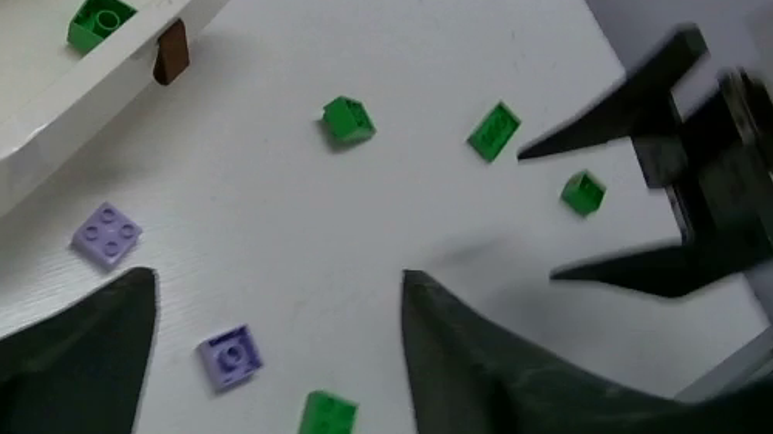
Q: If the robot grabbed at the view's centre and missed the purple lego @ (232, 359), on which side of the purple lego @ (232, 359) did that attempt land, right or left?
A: Right
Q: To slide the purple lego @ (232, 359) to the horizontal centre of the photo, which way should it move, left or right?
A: Right
